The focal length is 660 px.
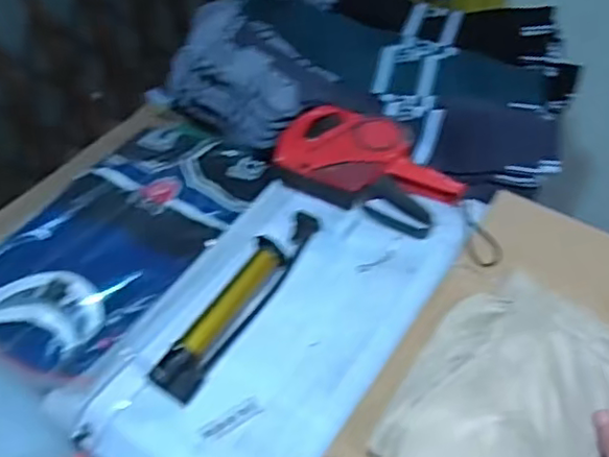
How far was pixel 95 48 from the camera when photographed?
6.353 feet

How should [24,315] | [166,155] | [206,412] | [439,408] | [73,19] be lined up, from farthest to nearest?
[73,19] → [166,155] → [24,315] → [206,412] → [439,408]

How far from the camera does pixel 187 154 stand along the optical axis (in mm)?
910

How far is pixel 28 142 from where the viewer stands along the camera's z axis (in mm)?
1872

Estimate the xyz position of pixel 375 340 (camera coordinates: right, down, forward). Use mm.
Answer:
(74, 116, 681)

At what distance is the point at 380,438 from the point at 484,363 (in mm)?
124

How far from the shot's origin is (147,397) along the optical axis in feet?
2.116

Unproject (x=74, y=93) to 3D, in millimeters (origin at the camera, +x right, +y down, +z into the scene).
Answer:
(-646, -385, 1929)

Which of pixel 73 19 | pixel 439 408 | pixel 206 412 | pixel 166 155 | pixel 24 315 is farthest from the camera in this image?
pixel 73 19

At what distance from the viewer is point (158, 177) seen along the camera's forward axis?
884 millimetres

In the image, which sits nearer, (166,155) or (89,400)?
(89,400)

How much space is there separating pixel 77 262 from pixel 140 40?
1368mm

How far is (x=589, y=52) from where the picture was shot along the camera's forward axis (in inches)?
69.84

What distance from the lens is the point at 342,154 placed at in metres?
0.787

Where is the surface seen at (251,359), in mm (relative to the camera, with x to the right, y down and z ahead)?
(-52, 132, 677)

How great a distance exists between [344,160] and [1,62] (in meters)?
1.300

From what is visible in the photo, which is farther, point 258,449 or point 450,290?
point 450,290

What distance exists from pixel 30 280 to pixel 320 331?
364 millimetres

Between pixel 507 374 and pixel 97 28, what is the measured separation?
1680 millimetres

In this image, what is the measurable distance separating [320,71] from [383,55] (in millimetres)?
122

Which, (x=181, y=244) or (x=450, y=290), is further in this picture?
(x=181, y=244)

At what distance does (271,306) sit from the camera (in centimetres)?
71.4

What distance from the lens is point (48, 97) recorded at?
6.146ft
